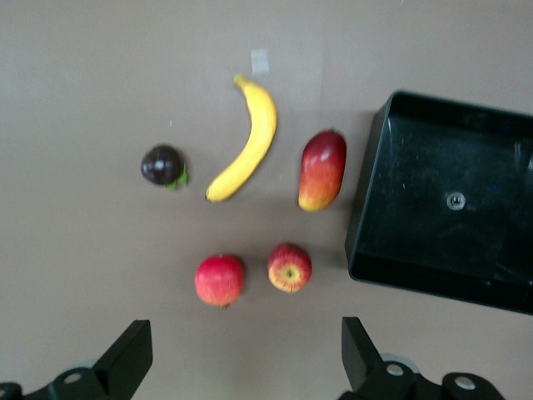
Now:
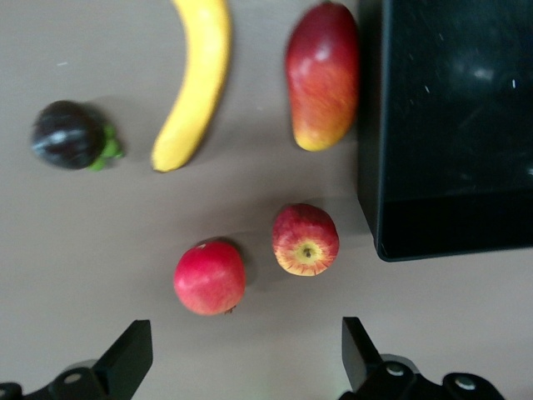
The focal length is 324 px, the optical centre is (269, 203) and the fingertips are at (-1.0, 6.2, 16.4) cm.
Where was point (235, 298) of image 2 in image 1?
[234, 296]
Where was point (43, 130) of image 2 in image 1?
[152, 158]
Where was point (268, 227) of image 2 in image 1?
[266, 254]
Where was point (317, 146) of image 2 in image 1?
[310, 208]
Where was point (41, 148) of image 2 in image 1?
[147, 168]
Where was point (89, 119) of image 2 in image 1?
[178, 158]
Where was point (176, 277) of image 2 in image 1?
[198, 271]
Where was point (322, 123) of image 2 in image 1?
[316, 195]
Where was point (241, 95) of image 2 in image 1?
[271, 167]
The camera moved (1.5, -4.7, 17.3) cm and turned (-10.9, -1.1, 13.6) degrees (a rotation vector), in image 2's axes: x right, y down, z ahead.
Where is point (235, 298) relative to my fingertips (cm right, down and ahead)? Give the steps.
Same point in image 1: (234, 296)
Lens distortion: small
With the camera's turn undone = (234, 296) rotated by (10.9, 1.1, -13.6) degrees = (256, 237)
Disparity in y = 237 - 298 = -61 px
Pixels from centre = 237 - 203 = 34 px
Depth = (focal length * move down - pixels from centre * move ahead) / disparity = (324 * (-4.7) - 34 * 17.3) / (-61) = (-1522.8 - 588.2) / (-61) = -2111 / (-61) = 34.6 cm
Right of the camera = (x - centre x) * depth / focal length = (235 - 269) * 34.6 / 324 = -3.6 cm
Down from the camera = (y - centre y) * depth / focal length = (298 - 203) * 34.6 / 324 = 10.1 cm
Offset = (right, down, depth) - fingertips = (-3.6, 10.1, 34.6) - (-1.0, 6.2, 16.4) = (-2.6, 3.9, 18.2) cm
Is that point where the fingertips would close? no
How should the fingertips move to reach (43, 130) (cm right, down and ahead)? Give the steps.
Same point in image 1: (152, 158)
Lens distortion: small
With the camera's turn undone = (152, 158) rotated by (10.9, 1.1, -13.6) degrees = (140, 123)
Disparity in x = 140 - 43 = 97 px
Pixels from centre = 140 - 269 = -129 px
Depth = (focal length * move right - pixels from centre * move ahead) / disparity = (324 * 1.5 - (-129) * 17.3) / 97 = (486 - (-2231.7)) / 97 = 2717.7 / 97 = 28.0 cm
Right of the camera: about -19.7 cm
Down from the camera: about -6.4 cm
Offset = (right, down, depth) - fingertips = (-19.7, -6.4, 28.0) - (-1.0, 6.2, 16.4) = (-18.7, -12.6, 11.6) cm
Is that point where the fingertips would close? no
